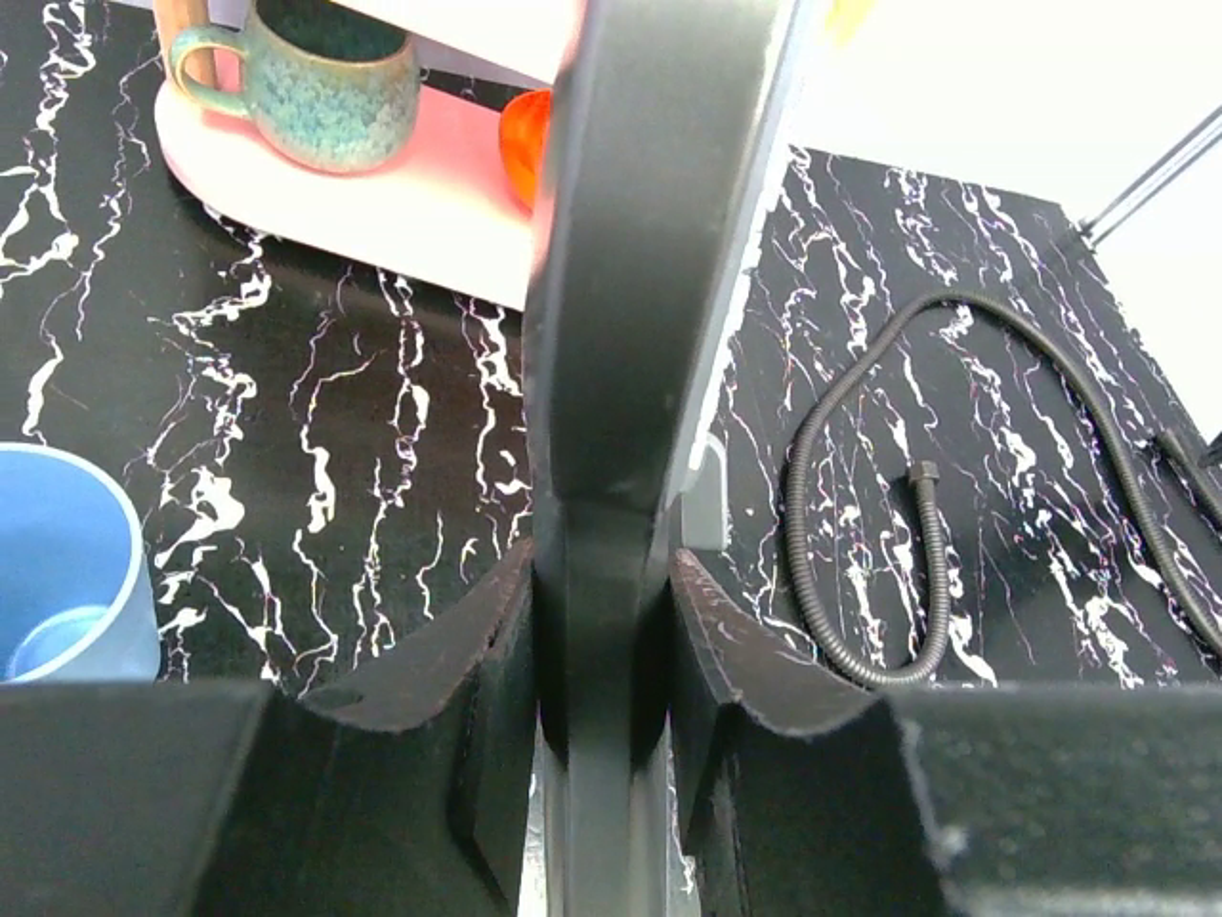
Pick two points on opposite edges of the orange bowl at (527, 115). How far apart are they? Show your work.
Actual span ≈ 6.6 cm
Edges: (513, 187), (529, 93)
Span in pixels = √((529 - 513)² + (187 - 93)²) = 95 px
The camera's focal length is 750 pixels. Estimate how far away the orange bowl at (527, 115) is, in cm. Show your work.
Distance = focal length · actual span / span in pixels = 750 · 6.6 / 95 = 52.1 cm
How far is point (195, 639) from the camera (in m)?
0.357
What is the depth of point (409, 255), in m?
0.487
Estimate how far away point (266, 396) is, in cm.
43.0
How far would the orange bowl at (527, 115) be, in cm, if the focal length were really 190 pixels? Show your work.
Distance = focal length · actual span / span in pixels = 190 · 6.6 / 95 = 13.2 cm
